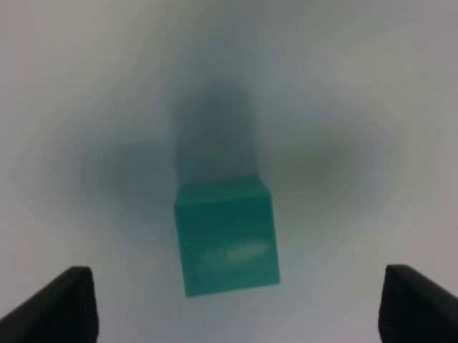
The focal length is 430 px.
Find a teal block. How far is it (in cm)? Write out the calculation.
Position in the image: (223, 218)
Edges: (179, 242), (273, 229)
Apparent span = √((273 − 179)² + (242 − 229)²) = 95 px
Actual span ≈ 4.1 cm
Distance from the camera = focal length × actual span / apparent span = 430 × 4.1 / 95 = 18.6 cm
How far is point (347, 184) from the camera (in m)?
0.23
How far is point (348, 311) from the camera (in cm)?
24.4
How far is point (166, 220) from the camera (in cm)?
23.0
